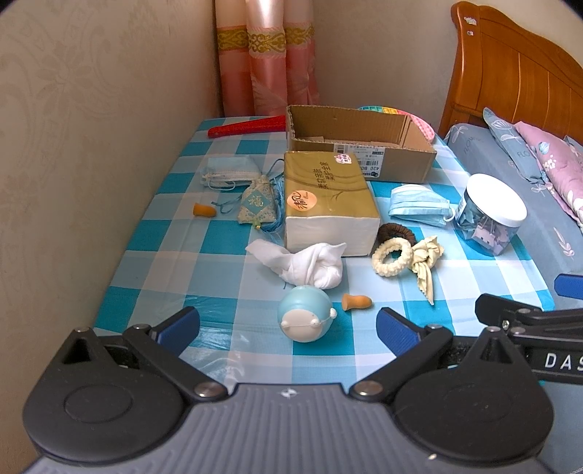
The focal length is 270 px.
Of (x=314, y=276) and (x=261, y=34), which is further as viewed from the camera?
(x=261, y=34)

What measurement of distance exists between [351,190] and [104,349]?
26.7 cm

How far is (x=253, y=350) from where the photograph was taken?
8.97 inches

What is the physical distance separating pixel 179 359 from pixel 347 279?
23.0 centimetres

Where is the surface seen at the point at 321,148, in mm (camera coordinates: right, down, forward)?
(45, -132, 356)

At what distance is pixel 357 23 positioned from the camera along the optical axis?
0.854 m

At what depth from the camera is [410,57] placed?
93.8cm

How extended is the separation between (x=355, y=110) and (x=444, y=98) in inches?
40.91

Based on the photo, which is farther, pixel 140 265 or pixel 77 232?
pixel 140 265

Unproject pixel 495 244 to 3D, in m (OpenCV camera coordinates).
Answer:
(0.283, 0.000, 0.292)

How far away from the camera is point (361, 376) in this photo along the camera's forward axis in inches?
8.26

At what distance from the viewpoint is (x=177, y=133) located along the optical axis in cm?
44.9

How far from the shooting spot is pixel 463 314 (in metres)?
0.246

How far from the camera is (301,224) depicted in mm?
263

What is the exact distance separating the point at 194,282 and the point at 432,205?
1.000ft

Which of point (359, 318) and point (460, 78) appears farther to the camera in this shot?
point (460, 78)

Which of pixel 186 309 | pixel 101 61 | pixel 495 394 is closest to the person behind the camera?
pixel 495 394

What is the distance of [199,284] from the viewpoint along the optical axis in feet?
0.907

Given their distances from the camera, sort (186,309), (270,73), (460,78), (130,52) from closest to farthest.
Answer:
(186,309) → (130,52) → (270,73) → (460,78)

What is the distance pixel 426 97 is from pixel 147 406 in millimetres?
1471

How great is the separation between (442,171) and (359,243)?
0.989 feet

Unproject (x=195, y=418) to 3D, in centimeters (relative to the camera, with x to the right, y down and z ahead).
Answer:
(-2.0, 3.8, 4.8)

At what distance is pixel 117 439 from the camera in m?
0.036
